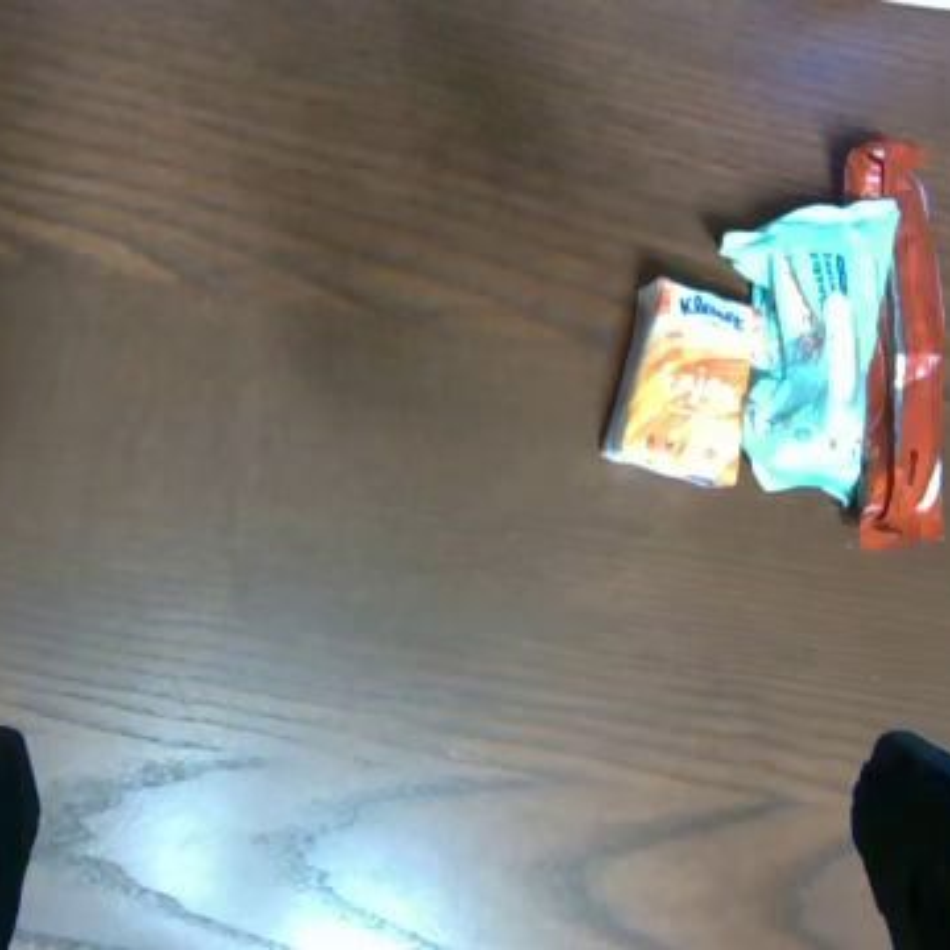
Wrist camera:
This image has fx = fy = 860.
Along the approach direction, how far must the gripper still advance to reach the green packet near (x=816, y=259)? Reply in plain English. Close to 26.8 cm.
Say whether the arm needs to shift left or right to align with the green packet near (x=816, y=259). Reply in plain English. Right for the green packet near (x=816, y=259).
